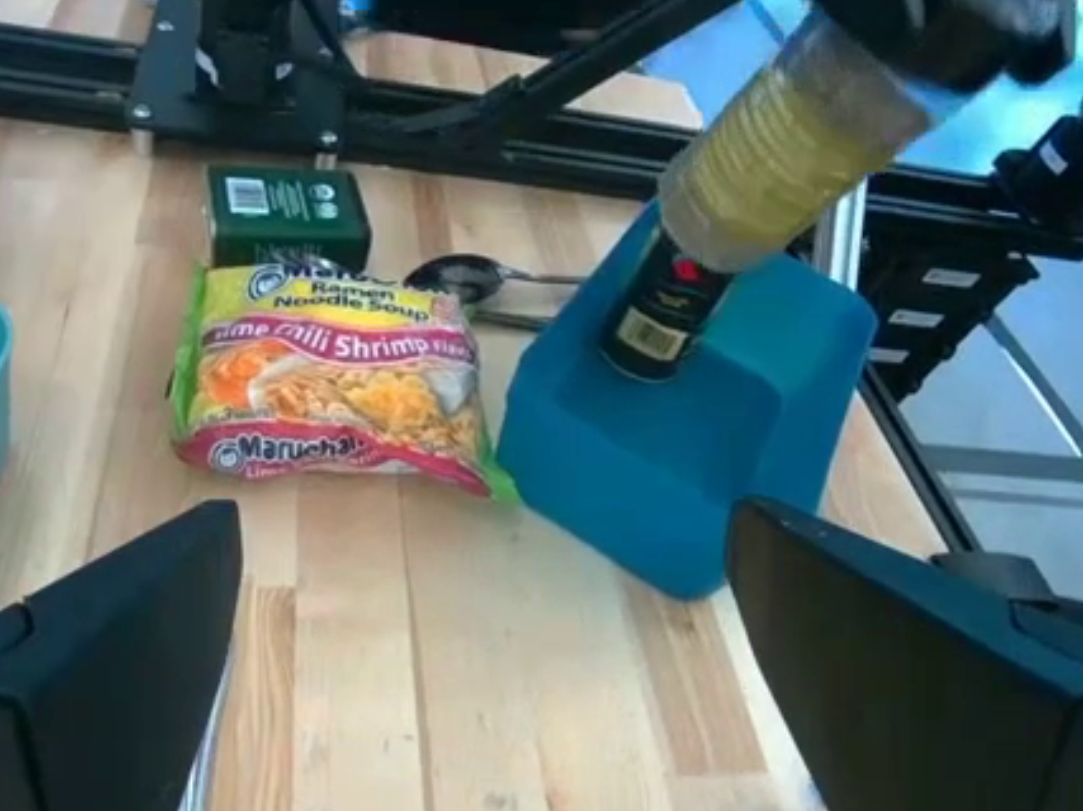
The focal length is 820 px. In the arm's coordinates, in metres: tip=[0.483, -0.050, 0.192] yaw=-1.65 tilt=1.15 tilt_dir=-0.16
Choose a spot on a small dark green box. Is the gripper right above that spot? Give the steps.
Small dark green box: at (287, 204)
Spot straight below the gripper: below the image
Error right in the image: about -0.056 m
Error up in the image: about 0.310 m
Image right, in the arm's axes = (cos(yaw), sin(yaw)) = (cos(-1.65), sin(-1.65)) = (-0.079, -0.997)
Image up, in the arm's axes = (-sin(yaw), cos(yaw)) = (0.997, -0.079)
Move = error right * image right + error up * image up = -0.056 * (-0.079, -0.997) + 0.310 * (0.997, -0.079) = (0.313, 0.031) m
Target = tip + move = (0.483, -0.050) + (0.313, 0.031) = (0.796, -0.019) m
Distance to move = sqrt(0.313^2 + 0.031^2) = 0.315 m
Lined up (within 0.02 m)? 0.315 >= 0.02, so no
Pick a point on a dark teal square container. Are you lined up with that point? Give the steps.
Dark teal square container: at (686, 424)
Spot straight below the gripper: below the image
Error right in the image: about 0.161 m
Error up in the image: about 0.228 m
Image right, in the arm's axes = (cos(yaw), sin(yaw)) = (cos(-1.65), sin(-1.65)) = (-0.079, -0.997)
Image up, in the arm's axes = (-sin(yaw), cos(yaw)) = (0.997, -0.079)
Move = error right * image right + error up * image up = 0.161 * (-0.079, -0.997) + 0.228 * (0.997, -0.079) = (0.215, -0.179) m
Target = tip + move = (0.483, -0.050) + (0.215, -0.179) = (0.698, -0.229) m
Distance to move = sqrt(0.215^2 + (-0.179)^2) = 0.280 m
Lined up (within 0.02 m)? 0.280 >= 0.02, so no
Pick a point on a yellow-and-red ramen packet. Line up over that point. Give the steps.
Yellow-and-red ramen packet: at (341, 371)
Spot straight below the gripper: below the image
Error right in the image: about -0.019 m
Error up in the image: about 0.188 m
Image right, in the arm's axes = (cos(yaw), sin(yaw)) = (cos(-1.65), sin(-1.65)) = (-0.079, -0.997)
Image up, in the arm's axes = (-sin(yaw), cos(yaw)) = (0.997, -0.079)
Move = error right * image right + error up * image up = -0.019 * (-0.079, -0.997) + 0.188 * (0.997, -0.079) = (0.189, 0.004) m
Target = tip + move = (0.483, -0.050) + (0.189, 0.004) = (0.672, -0.046) m
Distance to move = sqrt(0.189^2 + 0.004^2) = 0.189 m
Already lined up (within 0.02 m)? 0.189 >= 0.02, so no
